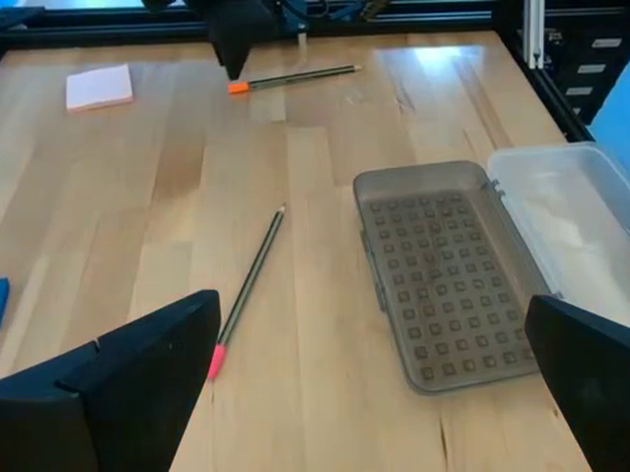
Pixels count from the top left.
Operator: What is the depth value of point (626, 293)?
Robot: approximately 36.3 cm
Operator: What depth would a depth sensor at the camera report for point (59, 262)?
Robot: approximately 39.6 cm
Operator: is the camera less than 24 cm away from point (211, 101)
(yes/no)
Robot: no
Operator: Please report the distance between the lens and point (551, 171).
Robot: approximately 44.5 cm
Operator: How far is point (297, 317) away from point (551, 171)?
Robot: approximately 31.7 cm
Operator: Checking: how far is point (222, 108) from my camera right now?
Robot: approximately 53.4 cm
